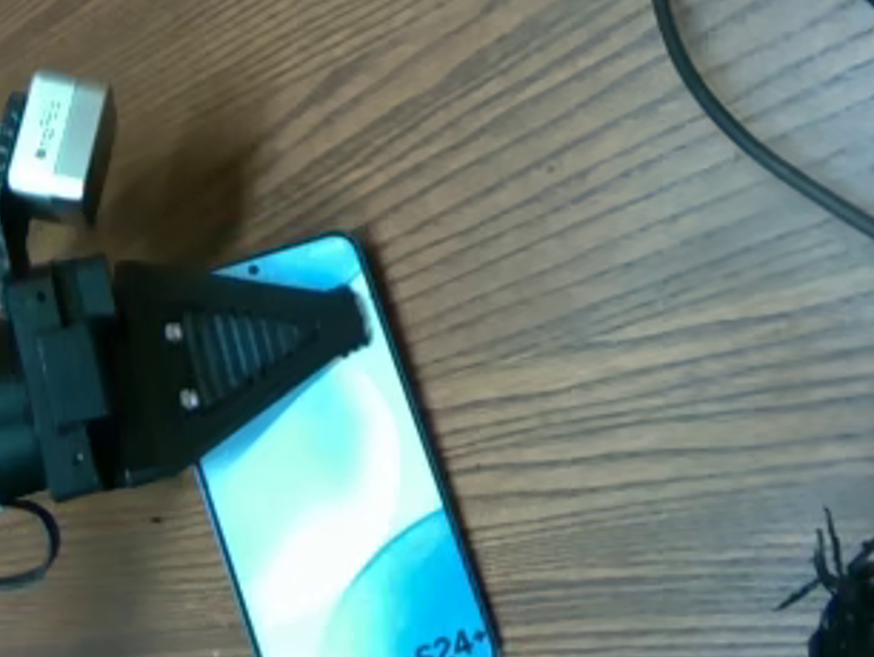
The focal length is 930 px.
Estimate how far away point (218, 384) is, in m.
0.293
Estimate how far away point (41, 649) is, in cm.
44.5
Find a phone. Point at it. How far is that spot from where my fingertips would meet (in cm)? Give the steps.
Where the fingertips would meet: at (377, 607), depth ≈ 9.5 cm
Phone: at (361, 595), depth ≈ 31.9 cm
Ahead = object depth - fingertip depth = 31.9 - 9.5 = 22.4 cm
Right of the fingertips ≈ -0.6 cm
Down from the fingertips ≈ 7.8 cm
Total distance = √(ahead² + right² + down²) = √(22.4² + (-0.6)² + 7.8²) = 23.7 cm
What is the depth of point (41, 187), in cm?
28.4
